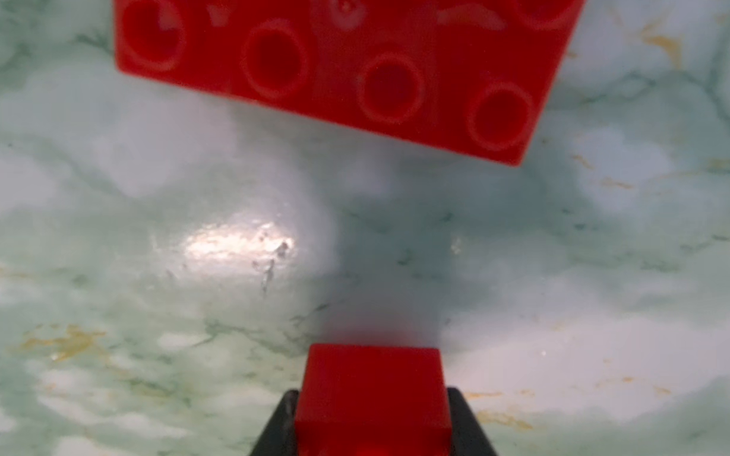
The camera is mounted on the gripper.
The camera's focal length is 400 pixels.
how far is it the marble tabletop at (12, 208) to the short red brick at (373, 410) Answer: 3.6 in
What depth does the camera see the spot at (18, 126) at? Answer: 3.1 in
what depth is the short red brick at (373, 410) at Answer: 3.3 in
How far are the spot at (120, 450) and the spot at (388, 173) from each other? Answer: 4.7 in
How distant is the spot at (616, 321) from the spot at (145, 329)? Answer: 4.8 in
